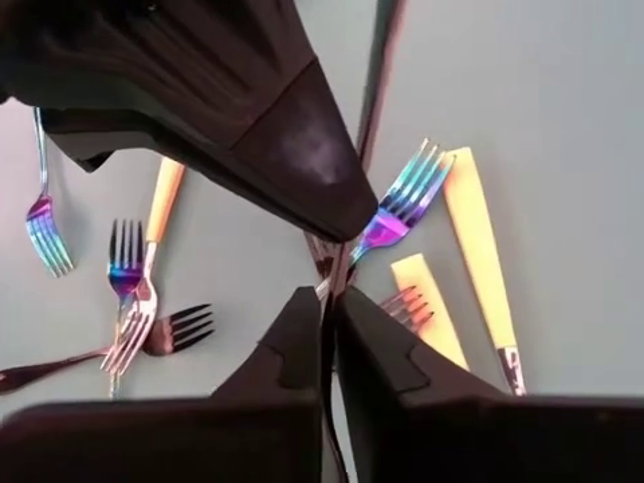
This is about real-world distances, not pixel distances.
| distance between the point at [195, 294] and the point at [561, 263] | 21.9 cm |
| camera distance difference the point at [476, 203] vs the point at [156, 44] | 17.1 cm |
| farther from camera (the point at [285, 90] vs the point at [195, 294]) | The point at [195, 294] |
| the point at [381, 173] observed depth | 27.3 cm |
